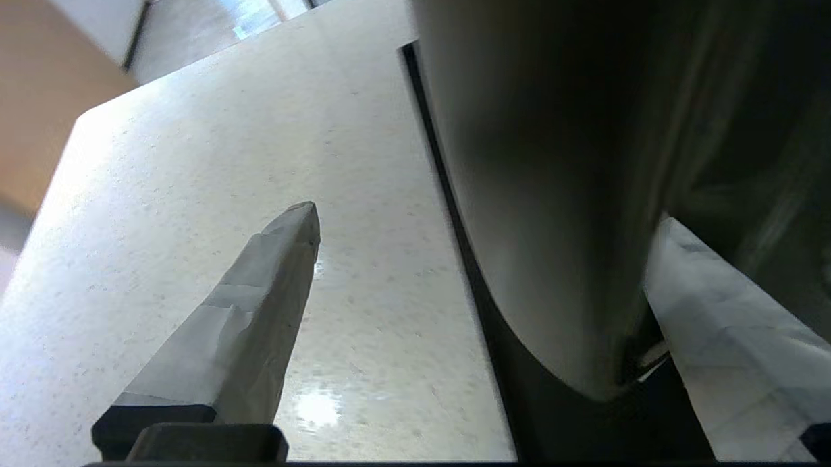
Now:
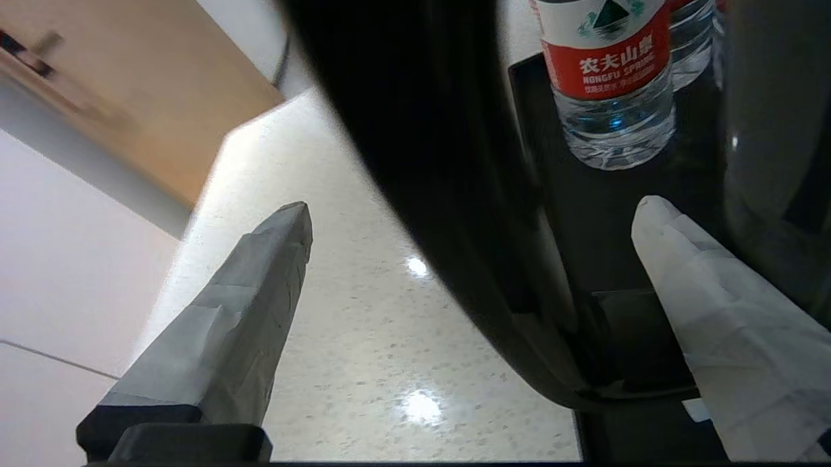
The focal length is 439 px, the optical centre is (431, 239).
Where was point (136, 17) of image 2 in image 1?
out of view
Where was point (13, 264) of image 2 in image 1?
out of view
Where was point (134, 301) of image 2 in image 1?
out of view
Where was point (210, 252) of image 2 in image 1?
[69, 246]
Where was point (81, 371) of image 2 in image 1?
out of view
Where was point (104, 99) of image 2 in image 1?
out of view
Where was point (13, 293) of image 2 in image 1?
out of view
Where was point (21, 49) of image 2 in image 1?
out of view
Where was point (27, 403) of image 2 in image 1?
out of view
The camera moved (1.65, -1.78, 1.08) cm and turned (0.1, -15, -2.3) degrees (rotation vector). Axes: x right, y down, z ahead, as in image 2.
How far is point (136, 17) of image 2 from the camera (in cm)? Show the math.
In image 1: out of view, so can't triangulate
Depth ≈ 166.3 cm
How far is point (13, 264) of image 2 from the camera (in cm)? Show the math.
In image 1: out of view, so can't triangulate
Depth ≈ 103.8 cm
